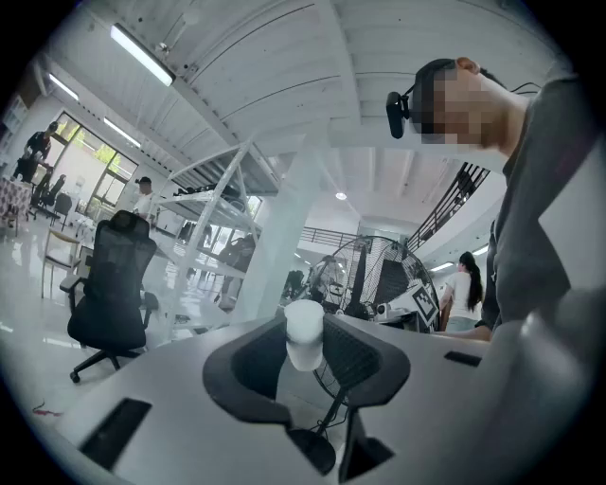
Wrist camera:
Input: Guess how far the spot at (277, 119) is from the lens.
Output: Relative to the camera, the spot at (277, 119) sits at a depth of 158.8 cm.
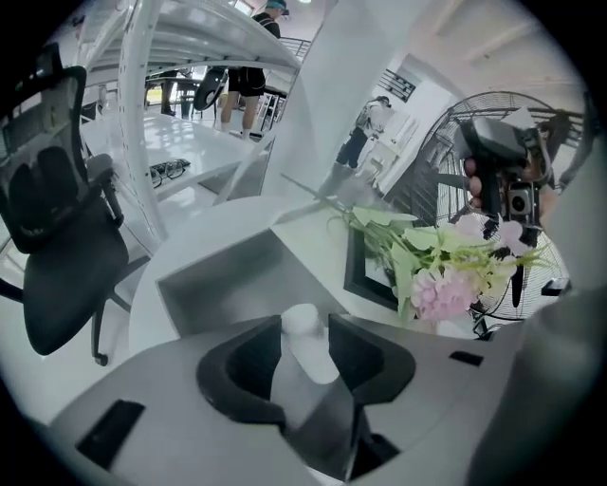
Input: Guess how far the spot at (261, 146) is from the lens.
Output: Relative to the camera, the spot at (261, 146) sits at a depth of 50.3 cm.
